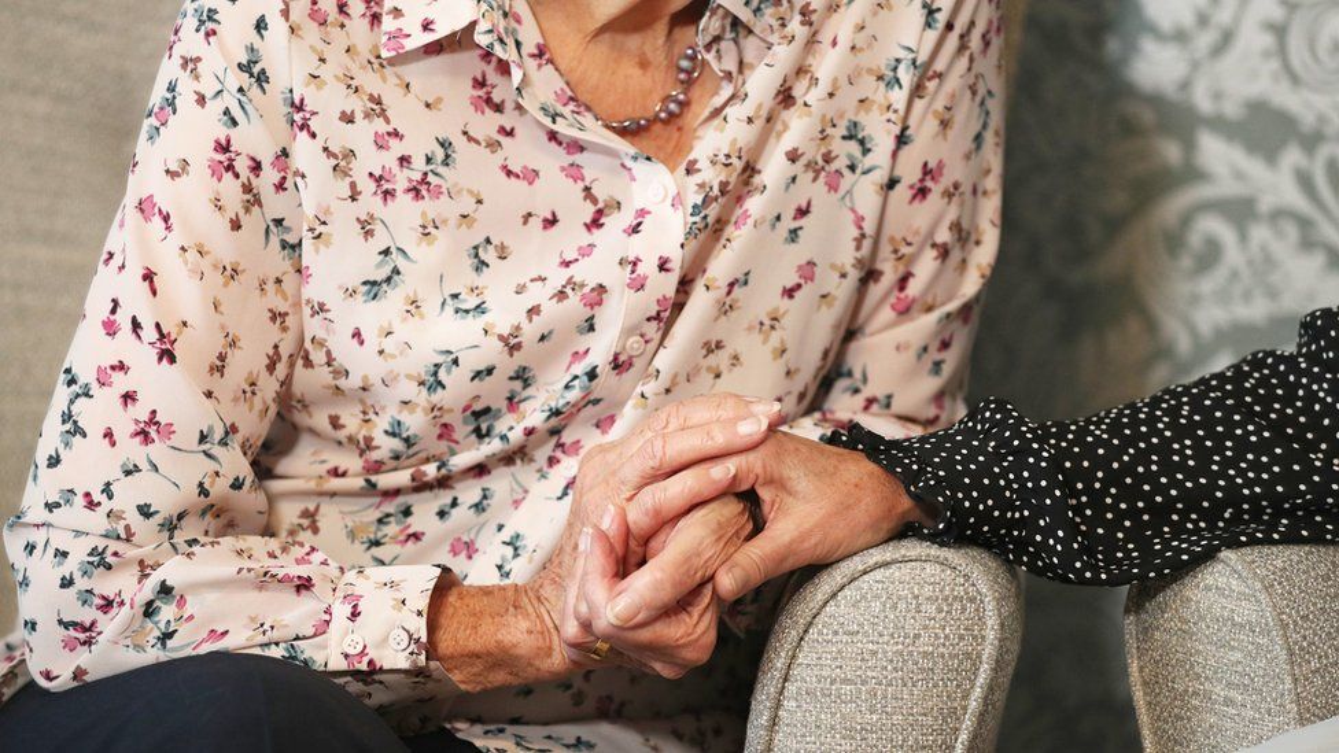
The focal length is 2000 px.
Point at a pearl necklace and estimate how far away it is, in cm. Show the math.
Pixel: (668, 100)
Edges: (615, 132), (701, 62)
Size in pixels = √((701 − 615)² + (132 − 62)²) = 111 px
Physical size ≈ 7.0 cm
Depth = focal length × physical size ÷ size in pixels = 2000 × 7.0 ÷ 111 = 126.1 cm
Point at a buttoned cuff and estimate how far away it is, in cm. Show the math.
Pixel: (382, 617)
Edges: (342, 670), (421, 565)
Size in pixels = √((421 − 342)² + (670 − 565)²) = 131 px
Physical size ≈ 7.2 cm
Depth = focal length × physical size ÷ size in pixels = 2000 × 7.2 ÷ 131 = 109.9 cm
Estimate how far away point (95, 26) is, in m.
1.284
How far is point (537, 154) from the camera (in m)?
1.215
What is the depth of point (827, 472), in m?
1.103
